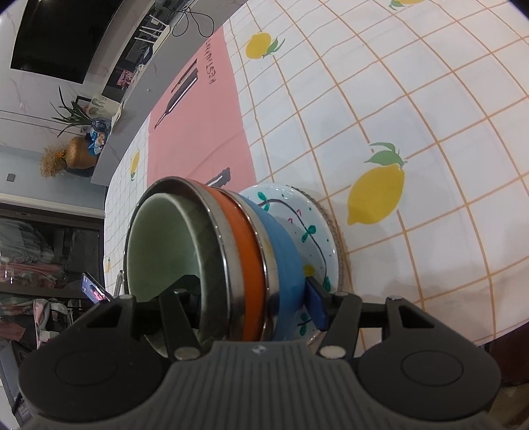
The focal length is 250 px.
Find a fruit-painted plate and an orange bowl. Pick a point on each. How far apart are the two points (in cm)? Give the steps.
Fruit-painted plate: pixel (294, 209), depth ≈ 18.5 cm
Orange bowl: pixel (243, 232), depth ≈ 11.2 cm
Difference across the image ≈ 3.6 cm
Depth difference = 18.5 - 11.2 = 7.3 cm
Distance = sqrt(difference across the image^2 + depth difference^2) = sqrt(3.6^2 + 7.3^2) = 8.1 cm
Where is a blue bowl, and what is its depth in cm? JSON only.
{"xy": [289, 263], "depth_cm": 12.3}
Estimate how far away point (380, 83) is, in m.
0.167
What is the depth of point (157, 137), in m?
0.480
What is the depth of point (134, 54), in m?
1.289
